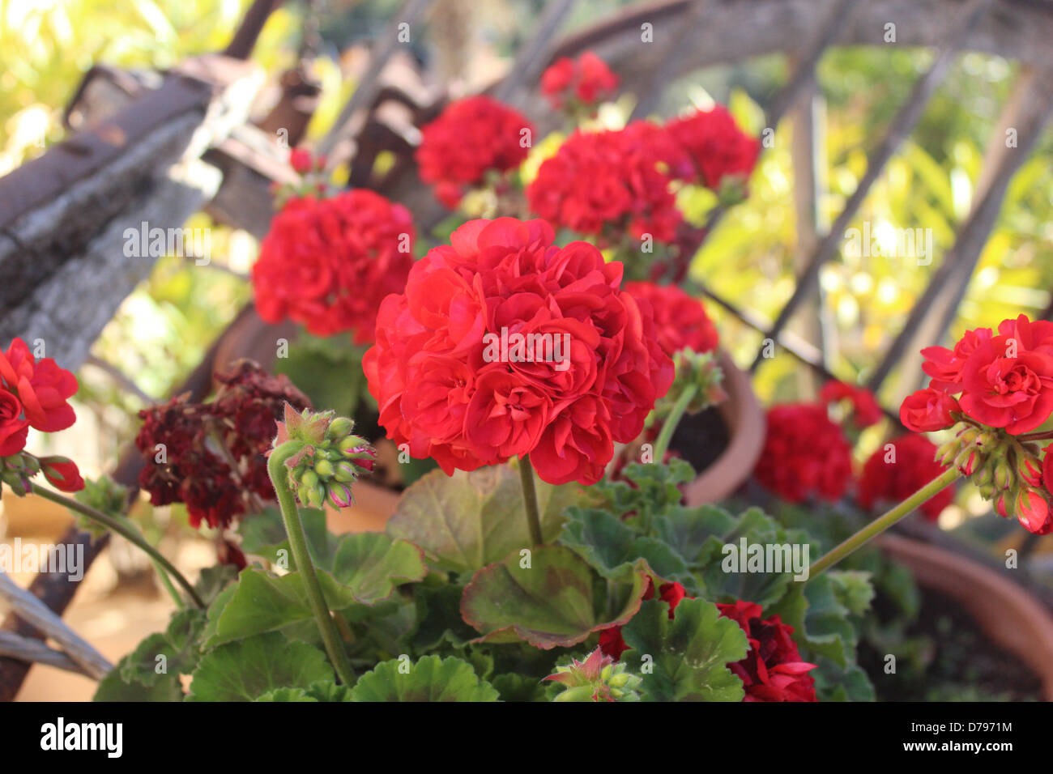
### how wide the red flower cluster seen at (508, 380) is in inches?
4 inches

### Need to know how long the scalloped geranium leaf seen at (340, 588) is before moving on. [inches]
3 inches

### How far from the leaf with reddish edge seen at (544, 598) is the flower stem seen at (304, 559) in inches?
4 inches

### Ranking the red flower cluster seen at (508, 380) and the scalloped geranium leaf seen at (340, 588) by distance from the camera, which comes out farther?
The scalloped geranium leaf

